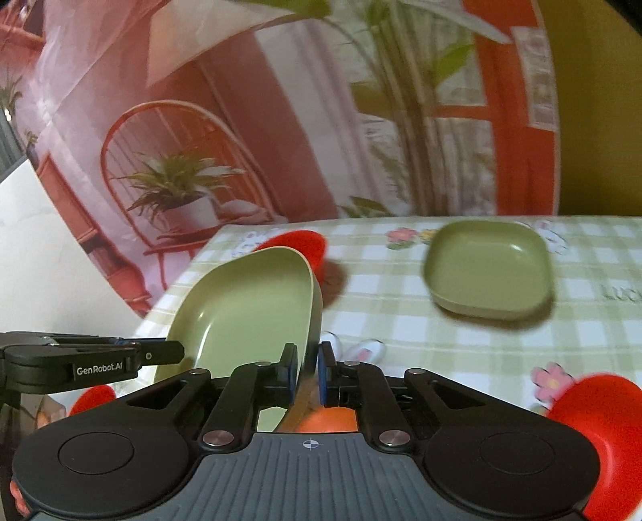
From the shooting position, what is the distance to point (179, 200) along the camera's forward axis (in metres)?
0.621

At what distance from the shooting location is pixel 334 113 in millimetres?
403

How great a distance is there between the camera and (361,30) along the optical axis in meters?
0.290

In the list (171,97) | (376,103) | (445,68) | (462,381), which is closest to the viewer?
(462,381)

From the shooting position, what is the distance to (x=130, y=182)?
23.36 inches

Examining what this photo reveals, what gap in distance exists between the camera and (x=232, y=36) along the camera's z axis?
0.326 m

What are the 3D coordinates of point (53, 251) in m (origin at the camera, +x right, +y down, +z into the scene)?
(-0.958, -0.109, 0.828)

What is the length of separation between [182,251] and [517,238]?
75.6 cm

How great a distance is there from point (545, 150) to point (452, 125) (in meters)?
0.151

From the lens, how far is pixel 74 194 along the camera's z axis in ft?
2.090

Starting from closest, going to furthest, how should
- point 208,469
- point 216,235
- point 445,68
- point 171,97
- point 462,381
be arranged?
point 208,469 → point 462,381 → point 445,68 → point 171,97 → point 216,235

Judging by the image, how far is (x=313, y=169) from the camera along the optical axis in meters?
0.497

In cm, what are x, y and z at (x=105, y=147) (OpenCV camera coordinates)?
(-45.9, -30.1, 51.9)

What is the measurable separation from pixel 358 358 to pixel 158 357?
18.4 cm

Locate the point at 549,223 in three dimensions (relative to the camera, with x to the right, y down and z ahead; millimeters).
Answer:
(350, -81, 324)

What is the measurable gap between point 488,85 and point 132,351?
1.580 feet

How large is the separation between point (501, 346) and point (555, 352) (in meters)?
0.059

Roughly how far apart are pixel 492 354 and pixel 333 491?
0.256 metres

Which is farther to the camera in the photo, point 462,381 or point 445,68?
point 445,68

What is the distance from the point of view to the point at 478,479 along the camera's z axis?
1.54 inches

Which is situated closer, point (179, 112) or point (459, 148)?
point (459, 148)

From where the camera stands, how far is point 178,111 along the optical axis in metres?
0.444

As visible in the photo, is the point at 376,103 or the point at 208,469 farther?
the point at 376,103
